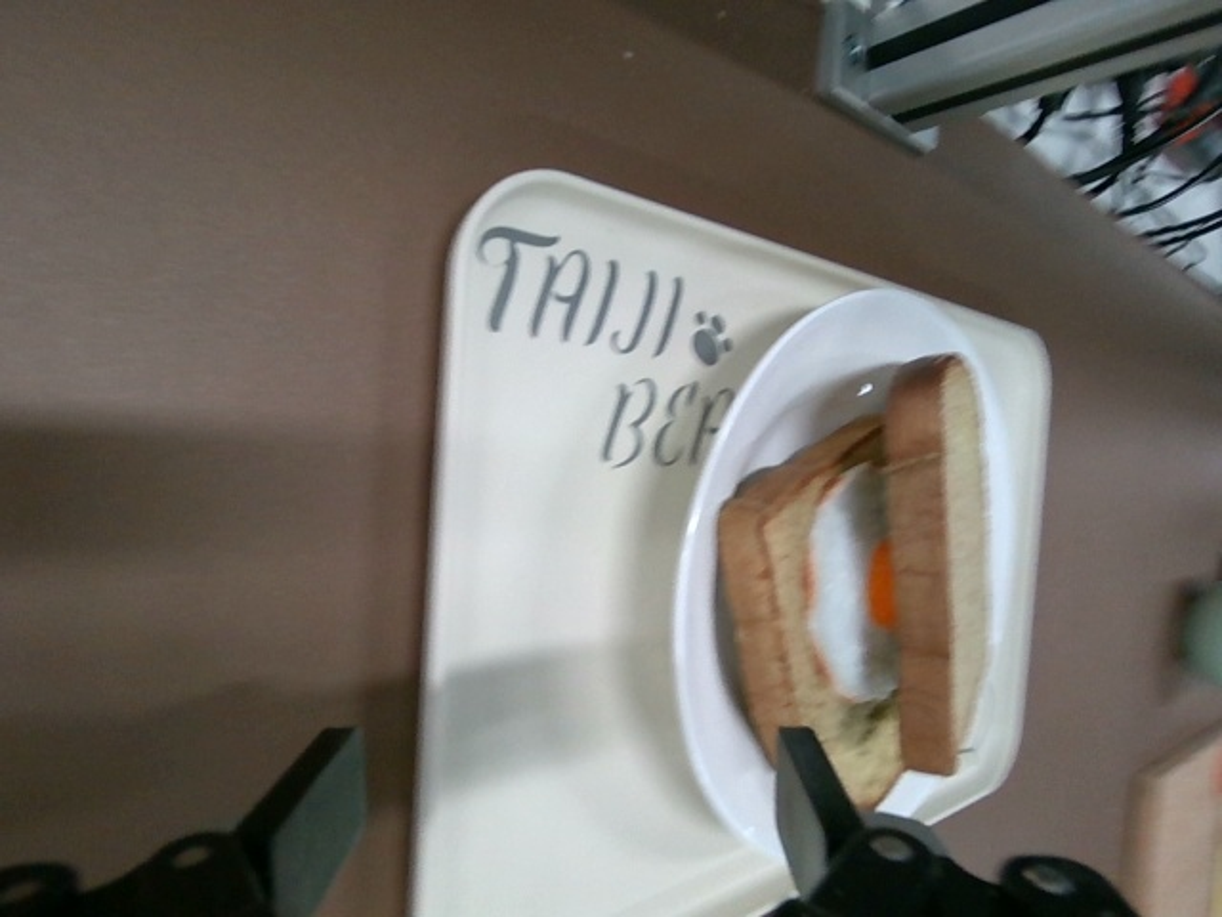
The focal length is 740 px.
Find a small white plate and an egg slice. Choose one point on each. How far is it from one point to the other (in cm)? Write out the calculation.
Small white plate: pixel (825, 377), depth: about 28.2 cm
Egg slice: pixel (850, 558), depth: about 26.8 cm
Offset across the image: about 6.8 cm
Depth offset = 28.2 - 26.8 = 1.4 cm
Straight-line distance = sqrt(offset across the image^2 + depth offset^2) = sqrt(6.8^2 + 1.4^2) = 6.9 cm
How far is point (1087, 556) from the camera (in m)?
0.511
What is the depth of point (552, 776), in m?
0.240
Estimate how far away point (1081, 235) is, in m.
0.466
